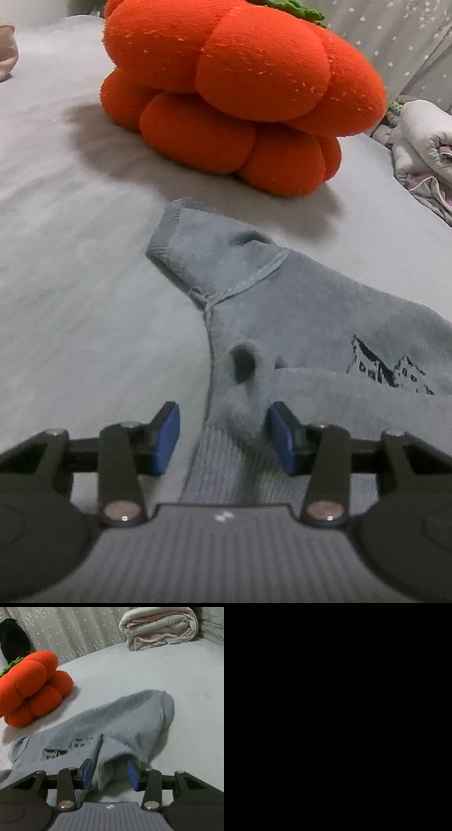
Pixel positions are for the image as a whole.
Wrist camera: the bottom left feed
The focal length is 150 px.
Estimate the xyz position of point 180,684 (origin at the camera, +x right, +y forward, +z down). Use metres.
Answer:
(0.192, 0.368, -0.100)

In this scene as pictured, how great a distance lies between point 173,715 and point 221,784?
0.173 meters

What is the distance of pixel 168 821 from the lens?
42mm

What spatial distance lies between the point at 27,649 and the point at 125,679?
2.372 meters

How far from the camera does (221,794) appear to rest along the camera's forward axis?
0.050m

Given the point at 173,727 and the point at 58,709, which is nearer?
the point at 173,727

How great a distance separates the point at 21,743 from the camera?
36.7cm

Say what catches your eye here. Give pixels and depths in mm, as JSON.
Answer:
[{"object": "sweater", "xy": [127, 718], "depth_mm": 303}]

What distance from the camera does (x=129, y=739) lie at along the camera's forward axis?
22.9cm

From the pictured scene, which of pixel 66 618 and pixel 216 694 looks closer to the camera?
pixel 216 694

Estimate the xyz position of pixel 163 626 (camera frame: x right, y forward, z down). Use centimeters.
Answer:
(31.0, 70.4, -55.7)

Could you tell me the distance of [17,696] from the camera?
396 millimetres

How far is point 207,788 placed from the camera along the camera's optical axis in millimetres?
58

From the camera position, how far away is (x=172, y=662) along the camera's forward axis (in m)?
0.508

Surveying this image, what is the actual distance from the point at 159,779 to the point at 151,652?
75.8 centimetres

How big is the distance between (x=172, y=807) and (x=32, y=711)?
21.24 inches

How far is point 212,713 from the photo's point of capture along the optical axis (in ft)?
0.806

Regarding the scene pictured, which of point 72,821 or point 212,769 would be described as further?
point 212,769
